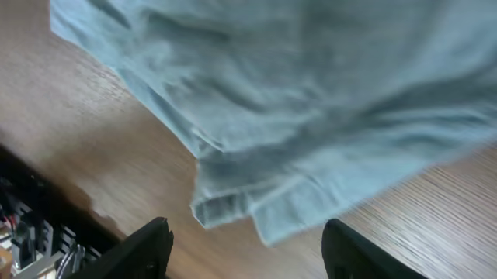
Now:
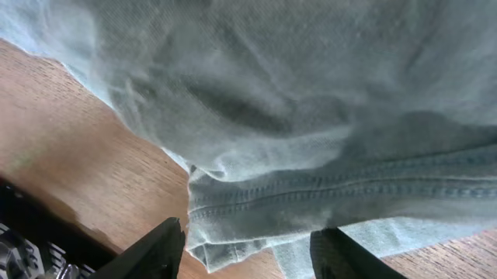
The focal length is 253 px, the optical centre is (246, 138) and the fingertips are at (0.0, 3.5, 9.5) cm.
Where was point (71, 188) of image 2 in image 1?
[92, 176]
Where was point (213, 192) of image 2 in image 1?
[216, 163]
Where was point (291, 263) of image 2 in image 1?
[266, 226]
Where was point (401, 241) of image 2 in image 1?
[339, 201]
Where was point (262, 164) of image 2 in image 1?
[249, 137]
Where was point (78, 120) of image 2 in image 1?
[114, 117]
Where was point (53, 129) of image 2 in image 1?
[91, 125]
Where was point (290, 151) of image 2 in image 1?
[267, 129]
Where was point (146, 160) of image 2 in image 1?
[163, 150]
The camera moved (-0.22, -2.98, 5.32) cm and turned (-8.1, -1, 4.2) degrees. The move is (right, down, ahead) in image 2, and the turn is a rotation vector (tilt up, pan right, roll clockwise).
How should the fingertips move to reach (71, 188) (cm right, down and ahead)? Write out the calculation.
Same point in image 1: (92, 176)
Lens distortion: small
Corrected for the turn = (92, 176) rotated by (8.1, 1, -4.2) degrees = (102, 150)
Shift in y = 150 - 188 = -38 px
Pixels from centre = 150 - 138 = 12 px
Depth = (focal length * move down - pixels from centre * move ahead) / shift = (253 * (-2.98) - 12 * 5.32) / (-38) = (-753.94 - 63.84) / (-38) = -817.78 / (-38) = 21.5 cm
Right of the camera: about -15.1 cm
Down from the camera: about 4.3 cm
Offset = (right, down, depth) - fingertips = (-15.1, 4.3, 21.5) - (0.0, 3.5, 9.5) = (-15.1, 0.8, 12.0) cm
If I closed now, would that point be between the fingertips? no
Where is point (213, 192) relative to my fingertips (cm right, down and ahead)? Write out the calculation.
Same point in image 1: (216, 163)
Lens distortion: small
Corrected for the turn = (216, 163) rotated by (8.1, 1, -4.2) degrees = (221, 129)
Shift in y = 129 - 192 = -63 px
Pixels from centre = 129 - 138 = -9 px
Depth = (focal length * move down - pixels from centre * move ahead) / shift = (253 * (-2.98) - (-9) * 5.32) / (-63) = (-753.94 - (-47.88)) / (-63) = -706.06 / (-63) = 11.2 cm
Right of the camera = (x - centre x) * depth / focal length = (213 - 246) * 11.2 / 253 = -1.5 cm
Down from the camera = (y - centre y) * depth / focal length = (192 - 138) * 11.2 / 253 = 2.4 cm
Offset = (right, down, depth) - fingertips = (-1.5, 2.4, 11.2) - (0.0, 3.5, 9.5) = (-1.5, -1.1, 1.7) cm
If I closed now, would that point be between the fingertips? no
